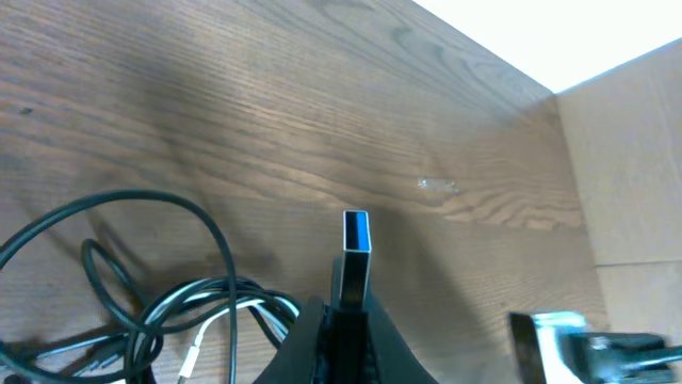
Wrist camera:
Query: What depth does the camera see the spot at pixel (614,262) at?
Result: The spot at pixel (614,262) sits about 704 mm away.
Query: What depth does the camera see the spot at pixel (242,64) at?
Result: The spot at pixel (242,64) sits about 325 mm away.
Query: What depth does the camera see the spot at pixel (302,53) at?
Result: The spot at pixel (302,53) sits about 373 mm away.
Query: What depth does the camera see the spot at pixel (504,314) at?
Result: The spot at pixel (504,314) sits about 487 mm away.
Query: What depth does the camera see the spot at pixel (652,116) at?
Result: The spot at pixel (652,116) sits about 690 mm away.
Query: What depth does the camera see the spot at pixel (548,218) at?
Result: The spot at pixel (548,218) sits about 649 mm away.
